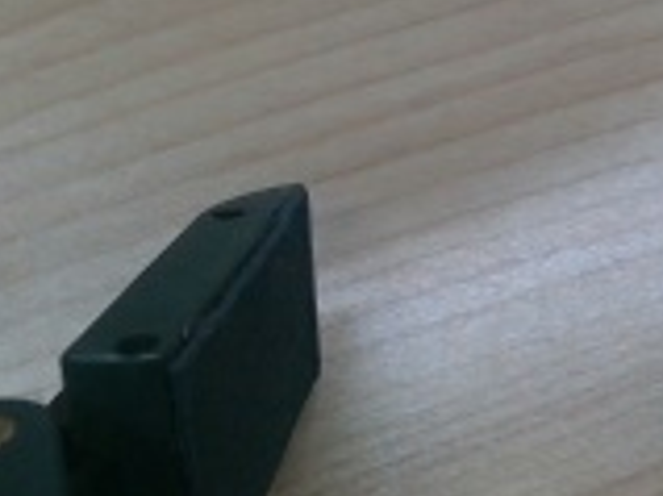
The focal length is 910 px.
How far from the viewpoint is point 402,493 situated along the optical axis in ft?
0.331

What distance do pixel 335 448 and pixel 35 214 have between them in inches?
1.95

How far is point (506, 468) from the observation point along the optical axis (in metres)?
0.100

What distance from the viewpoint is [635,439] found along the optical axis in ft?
0.325

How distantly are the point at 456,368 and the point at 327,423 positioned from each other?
0.016 meters

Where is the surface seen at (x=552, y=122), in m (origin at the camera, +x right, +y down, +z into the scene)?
(0.030, -0.017, 0.120)

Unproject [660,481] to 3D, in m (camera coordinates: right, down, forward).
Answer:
(0.036, 0.026, 0.097)

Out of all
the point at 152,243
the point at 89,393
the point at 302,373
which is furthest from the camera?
the point at 152,243

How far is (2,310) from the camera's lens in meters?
0.118

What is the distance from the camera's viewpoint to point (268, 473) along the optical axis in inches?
3.22

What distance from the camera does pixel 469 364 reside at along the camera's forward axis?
0.106m

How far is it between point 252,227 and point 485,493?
0.133 ft

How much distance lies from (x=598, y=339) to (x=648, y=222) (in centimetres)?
1.8

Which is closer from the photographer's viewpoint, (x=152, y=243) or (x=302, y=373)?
(x=302, y=373)

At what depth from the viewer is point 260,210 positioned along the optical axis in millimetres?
87

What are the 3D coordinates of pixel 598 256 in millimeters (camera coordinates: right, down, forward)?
(33, 1, 110)

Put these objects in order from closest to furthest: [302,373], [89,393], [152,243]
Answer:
[89,393]
[302,373]
[152,243]

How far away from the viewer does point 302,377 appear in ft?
0.315

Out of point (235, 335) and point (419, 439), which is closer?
point (235, 335)

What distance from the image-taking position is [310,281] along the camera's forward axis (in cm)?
9.1

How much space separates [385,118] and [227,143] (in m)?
0.021

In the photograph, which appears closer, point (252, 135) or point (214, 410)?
point (214, 410)
